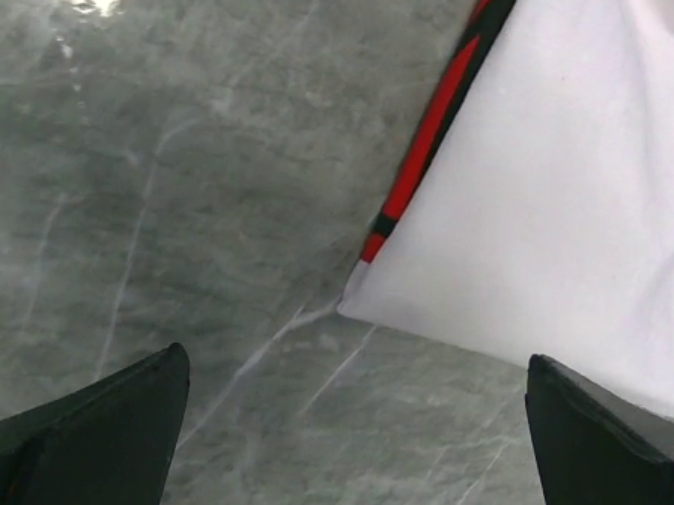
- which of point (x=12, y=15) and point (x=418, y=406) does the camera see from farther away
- point (x=418, y=406)
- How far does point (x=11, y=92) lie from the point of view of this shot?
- about 15.8cm
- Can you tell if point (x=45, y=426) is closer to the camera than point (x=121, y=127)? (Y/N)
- Y
